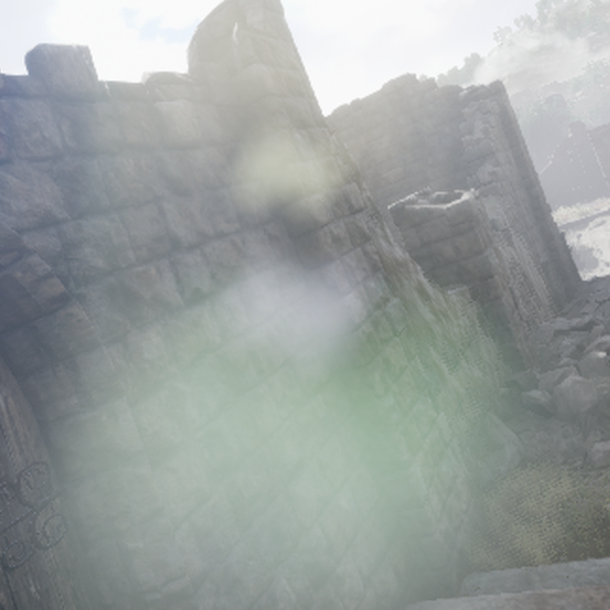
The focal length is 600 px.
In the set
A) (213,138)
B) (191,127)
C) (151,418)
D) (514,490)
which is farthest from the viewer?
(514,490)

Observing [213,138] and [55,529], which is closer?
[55,529]

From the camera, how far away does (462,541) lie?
6763mm

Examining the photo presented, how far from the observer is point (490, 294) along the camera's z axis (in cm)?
1093

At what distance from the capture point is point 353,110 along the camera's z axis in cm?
2114

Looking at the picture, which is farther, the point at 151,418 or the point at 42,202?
the point at 151,418

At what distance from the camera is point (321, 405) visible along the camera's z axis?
5.77 m

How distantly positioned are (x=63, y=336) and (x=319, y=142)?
395 cm

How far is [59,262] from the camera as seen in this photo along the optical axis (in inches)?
145

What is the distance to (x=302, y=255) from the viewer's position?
6112mm

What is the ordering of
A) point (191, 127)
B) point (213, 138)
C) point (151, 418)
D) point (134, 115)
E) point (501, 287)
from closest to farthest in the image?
point (151, 418)
point (134, 115)
point (191, 127)
point (213, 138)
point (501, 287)

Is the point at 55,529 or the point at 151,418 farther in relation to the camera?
the point at 151,418

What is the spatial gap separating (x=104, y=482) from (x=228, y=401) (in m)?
1.20

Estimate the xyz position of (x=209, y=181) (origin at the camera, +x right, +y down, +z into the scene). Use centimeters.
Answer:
(-84, -111, 521)

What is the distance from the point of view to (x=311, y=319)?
19.8 feet

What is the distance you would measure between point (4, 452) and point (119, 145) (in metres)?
2.20

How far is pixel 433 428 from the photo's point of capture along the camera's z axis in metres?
7.00

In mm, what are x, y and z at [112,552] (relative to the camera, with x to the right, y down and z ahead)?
(-1174, 1468, 3845)

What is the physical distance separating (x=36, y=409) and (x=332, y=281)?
3.10m

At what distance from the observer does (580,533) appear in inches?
265

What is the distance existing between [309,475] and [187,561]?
1.54 m

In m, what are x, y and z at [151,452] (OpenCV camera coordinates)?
(-0.99, 0.92, 3.99)

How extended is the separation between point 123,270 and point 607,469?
21.9 ft
